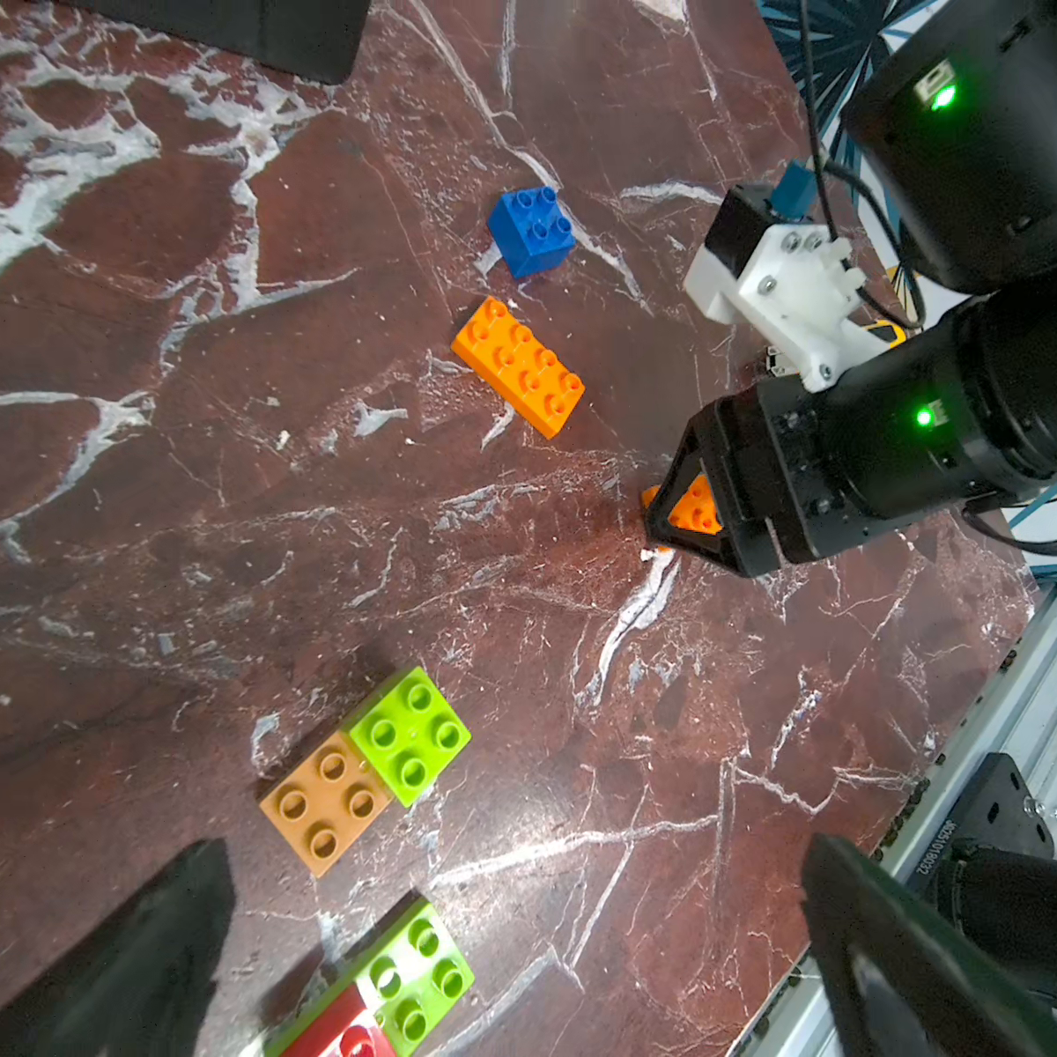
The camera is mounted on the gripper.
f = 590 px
Is the breadth of the blue square brick at (532, 231) smaller than 2.2 cm?
Answer: No.
Which of these is closer to the viewer: the tan brick at (325, 803) or the blue square brick at (532, 231)?
Answer: The tan brick.
How far apart, point to point, are the tan brick at (325, 803) and the lime green brick at (413, 737)? Give it in centimeters.
Answer: About 3.8 cm.
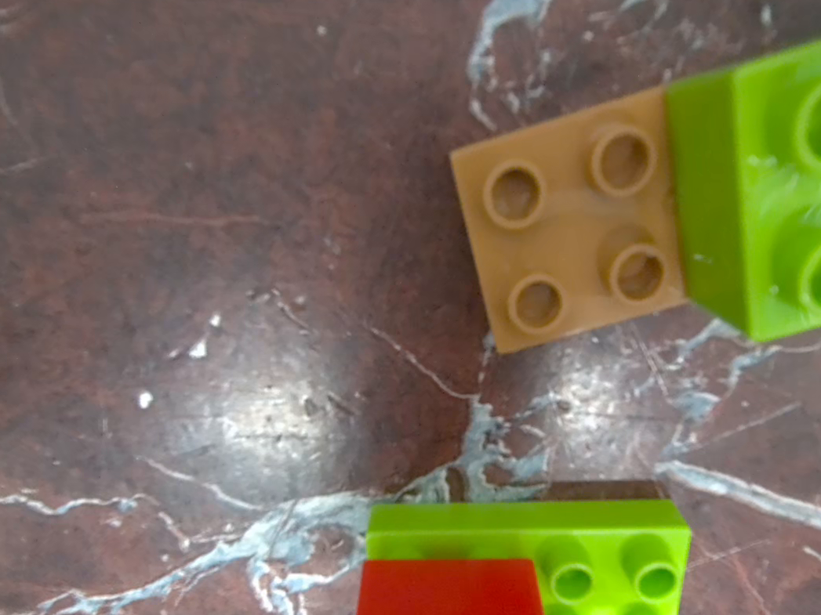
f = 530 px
Is the breadth of the tan plate smaller than 1 cm?
Answer: No.
Which of these is closer to the viewer: the lime green oblong brick at (618, 585) or the tan plate?
Answer: The tan plate.
How far apart, point to point, are the tan plate at (570, 229) and the red brick at (450, 607)? Give it in centimeters.
Answer: About 6.1 cm.
